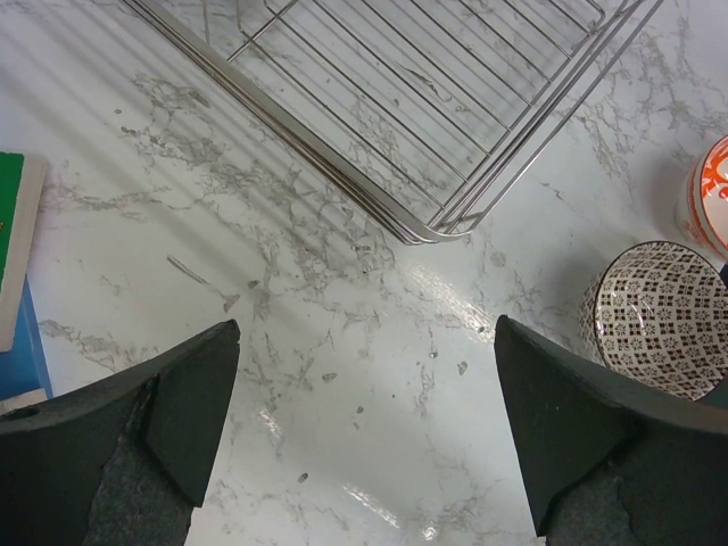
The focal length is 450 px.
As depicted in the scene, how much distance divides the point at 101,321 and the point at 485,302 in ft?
0.944

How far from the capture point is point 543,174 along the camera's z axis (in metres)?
0.382

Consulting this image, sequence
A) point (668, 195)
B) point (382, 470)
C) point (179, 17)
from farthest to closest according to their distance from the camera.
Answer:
point (668, 195), point (179, 17), point (382, 470)

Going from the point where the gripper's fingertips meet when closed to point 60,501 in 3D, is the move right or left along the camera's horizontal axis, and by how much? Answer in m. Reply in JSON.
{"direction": "left", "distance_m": 0.044}

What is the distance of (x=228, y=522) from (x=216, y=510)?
1.2 centimetres

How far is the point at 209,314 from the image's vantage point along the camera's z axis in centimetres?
32.7

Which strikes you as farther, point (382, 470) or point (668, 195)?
point (668, 195)

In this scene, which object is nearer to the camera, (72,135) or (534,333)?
(534,333)

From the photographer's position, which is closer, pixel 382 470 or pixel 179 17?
pixel 382 470

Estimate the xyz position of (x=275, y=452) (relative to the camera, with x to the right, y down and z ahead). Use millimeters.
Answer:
(-69, 128, 321)

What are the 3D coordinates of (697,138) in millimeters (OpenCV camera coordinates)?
(305, -127, 411)

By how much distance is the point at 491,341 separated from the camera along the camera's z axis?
1.165 feet

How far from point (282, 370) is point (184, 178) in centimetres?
16.4

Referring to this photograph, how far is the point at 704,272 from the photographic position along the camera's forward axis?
1.077 ft

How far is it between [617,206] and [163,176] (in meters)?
0.378

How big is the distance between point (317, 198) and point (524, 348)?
25.8cm

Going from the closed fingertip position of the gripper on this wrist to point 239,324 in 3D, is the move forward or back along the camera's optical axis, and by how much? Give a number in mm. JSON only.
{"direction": "forward", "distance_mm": 180}

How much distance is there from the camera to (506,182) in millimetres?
377

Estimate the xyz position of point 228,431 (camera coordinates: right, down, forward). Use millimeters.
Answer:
(-102, 112, 318)

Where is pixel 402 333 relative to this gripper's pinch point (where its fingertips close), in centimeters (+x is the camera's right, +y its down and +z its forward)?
(2.6, 2.7, 19.6)

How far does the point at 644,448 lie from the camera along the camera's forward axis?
6.7cm

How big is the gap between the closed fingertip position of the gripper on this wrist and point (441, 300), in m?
0.213

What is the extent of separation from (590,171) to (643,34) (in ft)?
0.506

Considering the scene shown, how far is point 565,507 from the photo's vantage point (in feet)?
0.312

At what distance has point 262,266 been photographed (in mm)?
337

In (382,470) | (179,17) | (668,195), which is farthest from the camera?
(668,195)

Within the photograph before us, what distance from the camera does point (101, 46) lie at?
344 millimetres
